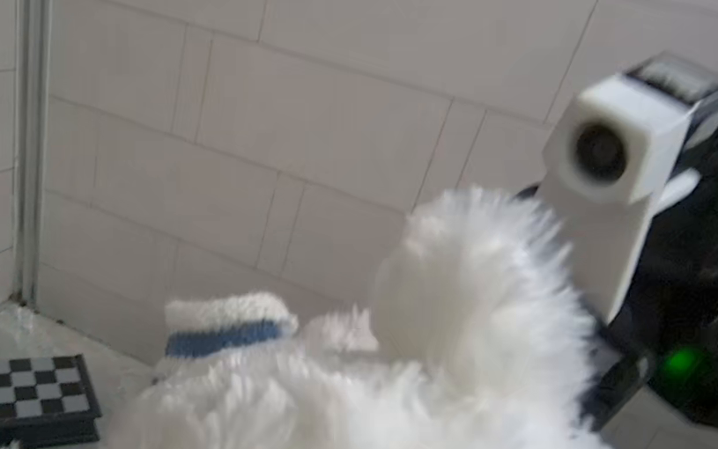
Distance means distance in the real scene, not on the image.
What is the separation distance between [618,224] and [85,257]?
2.672ft

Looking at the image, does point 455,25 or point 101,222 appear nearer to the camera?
point 455,25

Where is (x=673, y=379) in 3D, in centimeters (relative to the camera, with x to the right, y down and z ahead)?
(15.6, 7.8, 34.1)

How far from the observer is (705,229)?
30.2cm

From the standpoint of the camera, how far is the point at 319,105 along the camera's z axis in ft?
2.49

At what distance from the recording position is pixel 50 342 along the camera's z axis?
0.79m

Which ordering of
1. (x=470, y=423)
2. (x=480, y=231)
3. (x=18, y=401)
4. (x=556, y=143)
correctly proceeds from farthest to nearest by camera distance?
1. (x=18, y=401)
2. (x=556, y=143)
3. (x=480, y=231)
4. (x=470, y=423)

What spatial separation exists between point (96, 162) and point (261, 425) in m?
0.84

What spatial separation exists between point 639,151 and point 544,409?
145 mm

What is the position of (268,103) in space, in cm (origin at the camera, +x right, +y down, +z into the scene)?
(-12.1, -13.8, 76.7)

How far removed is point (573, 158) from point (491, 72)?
0.49m

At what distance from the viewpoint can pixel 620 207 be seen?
247mm

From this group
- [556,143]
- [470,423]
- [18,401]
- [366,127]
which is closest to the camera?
[470,423]

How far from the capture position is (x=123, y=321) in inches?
34.87

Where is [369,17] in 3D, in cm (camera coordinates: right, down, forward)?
(0.1, -21.2, 72.8)

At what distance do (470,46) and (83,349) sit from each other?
62.5 centimetres

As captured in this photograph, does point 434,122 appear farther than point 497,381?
Yes

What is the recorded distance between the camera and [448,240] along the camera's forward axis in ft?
0.40

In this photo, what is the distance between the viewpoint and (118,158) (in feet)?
2.69

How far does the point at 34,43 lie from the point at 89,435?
1.656 feet

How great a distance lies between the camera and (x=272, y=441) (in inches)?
3.35

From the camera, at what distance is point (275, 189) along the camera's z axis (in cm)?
79.1
